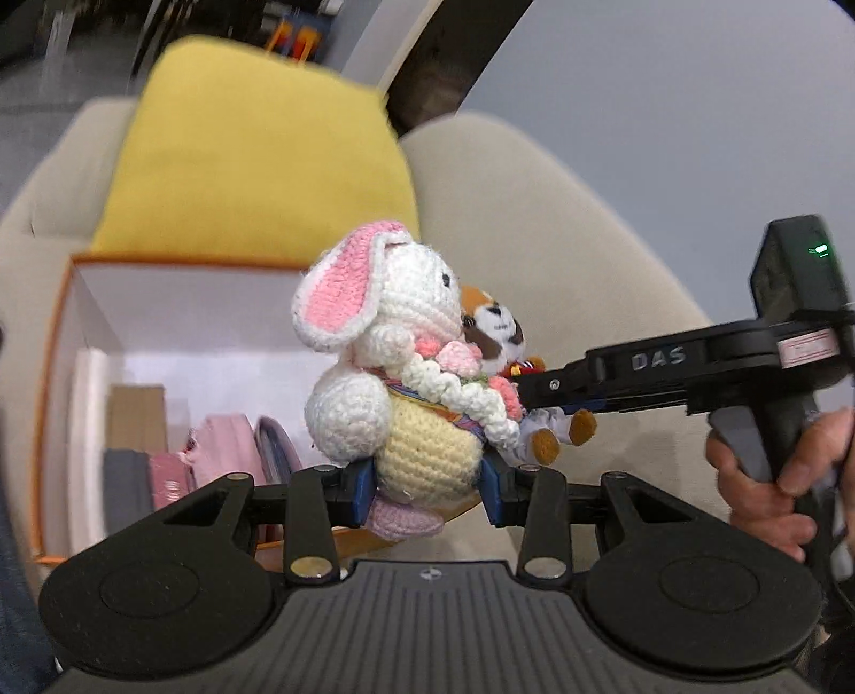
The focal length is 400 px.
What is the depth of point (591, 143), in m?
0.67
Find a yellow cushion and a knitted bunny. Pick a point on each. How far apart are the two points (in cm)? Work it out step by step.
Yellow cushion: at (250, 155), depth ~ 37.1 cm
Knitted bunny: at (378, 302), depth ~ 11.6 cm
Difference across the image ~ 28.3 cm
Depth difference = 37.1 - 11.6 = 25.5 cm
Total distance = sqrt(difference across the image**2 + depth difference**2) = sqrt(28.3**2 + 25.5**2) = 38.1 cm
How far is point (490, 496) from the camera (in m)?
0.11
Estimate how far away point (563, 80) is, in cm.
69.5
